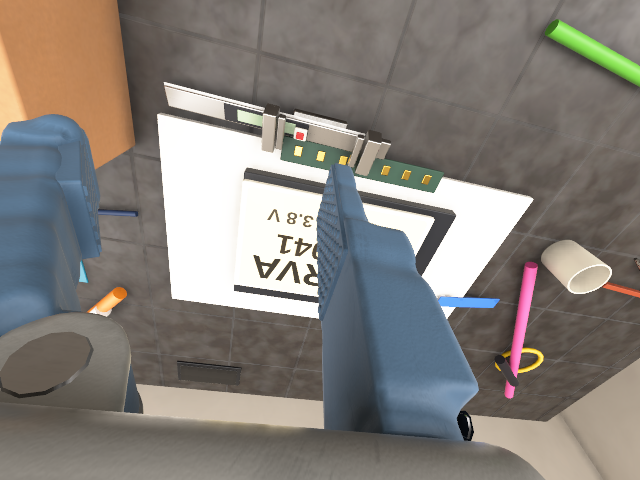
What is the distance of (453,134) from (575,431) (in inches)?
77.05

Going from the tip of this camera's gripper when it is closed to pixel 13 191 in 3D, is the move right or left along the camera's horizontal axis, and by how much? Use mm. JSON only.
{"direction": "left", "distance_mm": 72}

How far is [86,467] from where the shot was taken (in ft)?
0.09

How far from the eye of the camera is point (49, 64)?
0.27 meters

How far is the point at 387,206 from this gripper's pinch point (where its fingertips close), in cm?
35.6

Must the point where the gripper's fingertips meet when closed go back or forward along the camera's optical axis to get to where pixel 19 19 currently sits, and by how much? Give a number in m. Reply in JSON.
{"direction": "forward", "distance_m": 0.093}

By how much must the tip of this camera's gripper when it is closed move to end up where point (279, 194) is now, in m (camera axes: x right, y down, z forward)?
(-0.064, -0.047, 0.306)

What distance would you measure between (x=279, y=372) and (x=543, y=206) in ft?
2.43

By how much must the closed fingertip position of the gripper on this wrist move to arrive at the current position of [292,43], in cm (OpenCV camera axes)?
(-3.7, -23.3, 23.4)

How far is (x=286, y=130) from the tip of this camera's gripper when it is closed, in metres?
0.31

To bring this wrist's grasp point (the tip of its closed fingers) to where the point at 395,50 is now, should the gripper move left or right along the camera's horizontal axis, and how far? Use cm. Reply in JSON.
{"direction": "right", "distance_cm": 10.0}

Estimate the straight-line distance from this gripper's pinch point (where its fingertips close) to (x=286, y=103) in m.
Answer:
0.33

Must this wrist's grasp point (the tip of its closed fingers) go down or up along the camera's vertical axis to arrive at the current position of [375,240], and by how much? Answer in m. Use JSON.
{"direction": "down", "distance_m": 0.024}

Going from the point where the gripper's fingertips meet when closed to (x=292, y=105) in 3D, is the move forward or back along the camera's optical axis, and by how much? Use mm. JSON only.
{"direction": "forward", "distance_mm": 277}

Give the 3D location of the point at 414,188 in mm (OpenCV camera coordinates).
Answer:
(156, -85, 476)

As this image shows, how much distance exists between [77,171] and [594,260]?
704 mm

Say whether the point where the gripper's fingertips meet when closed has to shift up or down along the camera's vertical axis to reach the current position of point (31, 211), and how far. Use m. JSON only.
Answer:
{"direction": "down", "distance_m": 0.017}

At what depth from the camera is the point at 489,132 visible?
0.45 meters

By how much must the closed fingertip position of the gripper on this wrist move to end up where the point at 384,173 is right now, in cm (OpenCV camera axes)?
(10.1, -8.2, 31.4)

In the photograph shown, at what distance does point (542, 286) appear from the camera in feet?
2.12
